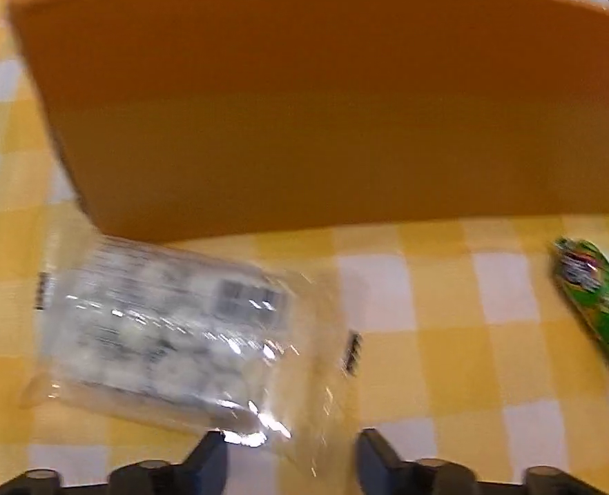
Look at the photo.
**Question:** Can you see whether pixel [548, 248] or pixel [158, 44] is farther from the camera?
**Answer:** pixel [548, 248]

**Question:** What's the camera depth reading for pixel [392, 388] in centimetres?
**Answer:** approximately 17.5 cm

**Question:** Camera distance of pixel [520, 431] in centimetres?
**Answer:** approximately 17.3 cm

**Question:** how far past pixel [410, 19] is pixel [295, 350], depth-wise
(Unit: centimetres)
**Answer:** approximately 6.1 cm

